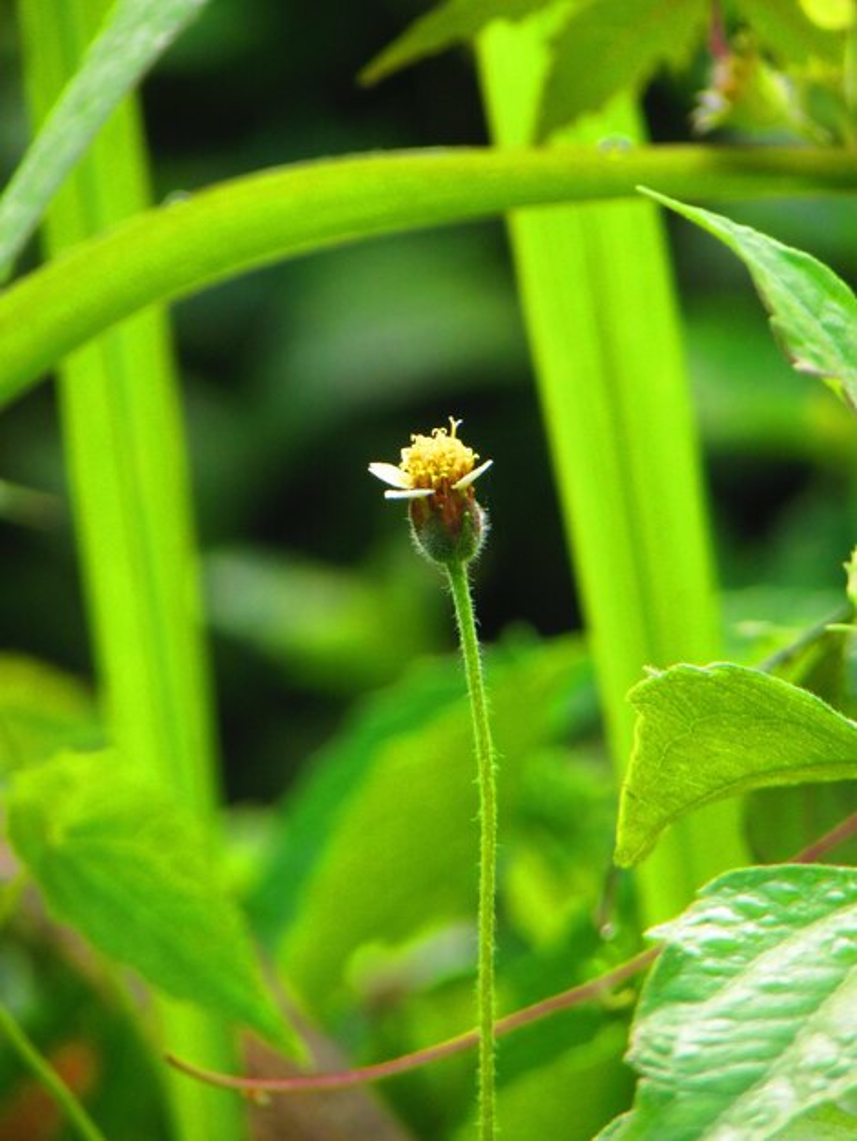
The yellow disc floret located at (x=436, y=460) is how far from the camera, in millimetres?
It's about 199mm away.
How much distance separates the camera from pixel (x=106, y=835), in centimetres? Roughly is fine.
Roughly 25cm.
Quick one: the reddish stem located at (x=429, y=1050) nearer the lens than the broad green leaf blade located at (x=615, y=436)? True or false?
True
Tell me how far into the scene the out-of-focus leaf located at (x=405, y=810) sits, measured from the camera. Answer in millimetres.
That's 319mm.
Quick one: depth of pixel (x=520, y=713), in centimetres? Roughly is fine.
Around 31cm.
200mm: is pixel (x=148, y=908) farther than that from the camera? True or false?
True
